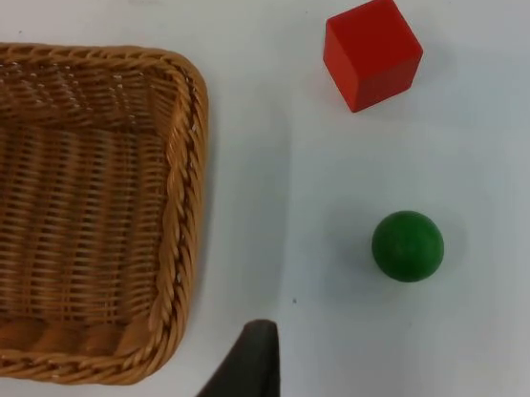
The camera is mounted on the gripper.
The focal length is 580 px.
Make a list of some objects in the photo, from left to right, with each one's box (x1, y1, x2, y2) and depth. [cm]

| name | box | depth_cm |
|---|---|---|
| brown wicker basket | [0, 44, 207, 385] | 39.1 |
| green ball | [371, 211, 444, 282] | 34.3 |

